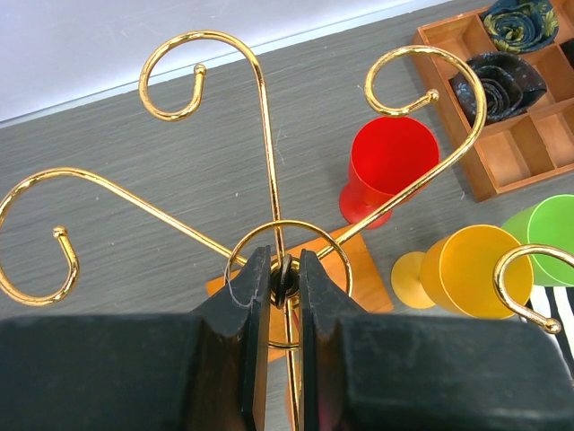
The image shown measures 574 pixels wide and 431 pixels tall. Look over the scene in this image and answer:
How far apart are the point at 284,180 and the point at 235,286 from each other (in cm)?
40.8

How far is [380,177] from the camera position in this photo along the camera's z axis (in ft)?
1.408

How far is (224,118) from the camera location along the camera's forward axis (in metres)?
0.525

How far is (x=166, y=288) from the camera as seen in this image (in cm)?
47.2

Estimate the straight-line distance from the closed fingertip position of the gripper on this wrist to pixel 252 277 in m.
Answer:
0.042

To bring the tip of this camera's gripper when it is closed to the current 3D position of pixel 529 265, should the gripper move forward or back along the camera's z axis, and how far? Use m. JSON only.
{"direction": "forward", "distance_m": 0.156}

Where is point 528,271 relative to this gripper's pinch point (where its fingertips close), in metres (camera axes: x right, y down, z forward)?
(0.216, 0.031, 0.157)

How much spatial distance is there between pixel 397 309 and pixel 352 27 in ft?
1.430

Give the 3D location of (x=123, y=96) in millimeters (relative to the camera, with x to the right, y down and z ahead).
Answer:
(-253, -186, 538)

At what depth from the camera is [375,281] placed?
0.447m

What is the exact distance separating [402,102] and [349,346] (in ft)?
1.800

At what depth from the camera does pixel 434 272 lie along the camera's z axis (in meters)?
0.319

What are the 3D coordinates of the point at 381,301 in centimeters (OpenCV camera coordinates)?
(11.9, 10.6, 44.2)

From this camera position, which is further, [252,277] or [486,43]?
[486,43]

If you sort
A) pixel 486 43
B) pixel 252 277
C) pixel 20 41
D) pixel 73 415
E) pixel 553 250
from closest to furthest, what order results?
pixel 73 415 → pixel 252 277 → pixel 553 250 → pixel 20 41 → pixel 486 43

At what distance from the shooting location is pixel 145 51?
20.20 inches

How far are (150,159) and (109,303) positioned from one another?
20.8 centimetres

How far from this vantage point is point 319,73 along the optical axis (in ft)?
1.768

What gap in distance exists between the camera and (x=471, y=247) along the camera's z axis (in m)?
0.363

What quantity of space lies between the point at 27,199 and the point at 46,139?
0.095m

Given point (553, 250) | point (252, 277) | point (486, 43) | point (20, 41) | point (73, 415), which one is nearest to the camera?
point (73, 415)

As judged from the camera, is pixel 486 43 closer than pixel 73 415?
No

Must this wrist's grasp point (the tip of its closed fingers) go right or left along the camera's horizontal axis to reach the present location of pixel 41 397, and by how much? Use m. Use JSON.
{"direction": "left", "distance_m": 0.019}

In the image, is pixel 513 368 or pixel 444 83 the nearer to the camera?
pixel 513 368

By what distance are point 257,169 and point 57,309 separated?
0.332 metres

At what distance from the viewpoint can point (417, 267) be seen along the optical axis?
46.5 centimetres

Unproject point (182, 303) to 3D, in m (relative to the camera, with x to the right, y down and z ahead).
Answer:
(-0.139, 0.114, 0.467)
